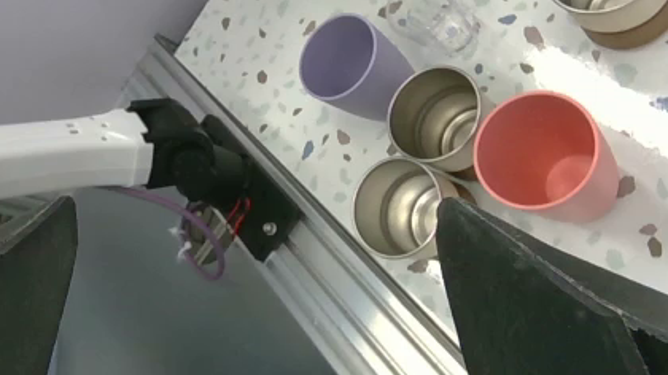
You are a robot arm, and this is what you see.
Prompt: Need the left-right offset of the lavender cup near (x=337, y=70) wrt the fingertips. No need to be exact.
Response: 7cm to the right.

Prompt: Need the left-right offset of the red-pink cup near (x=543, y=154) wrt the fingertips. No need to be exact.
Response: 20cm to the right.

Prompt: If the hand keeps moving straight where it points, how far until the fingertips are level with the lavender cup near (x=337, y=70)? No need to be exact.
Response: Roughly 33cm.

Prompt: What advance is still needed to bring the fingertips level with the red-pink cup near (x=543, y=154)? No need to be exact.
Response: Roughly 19cm.

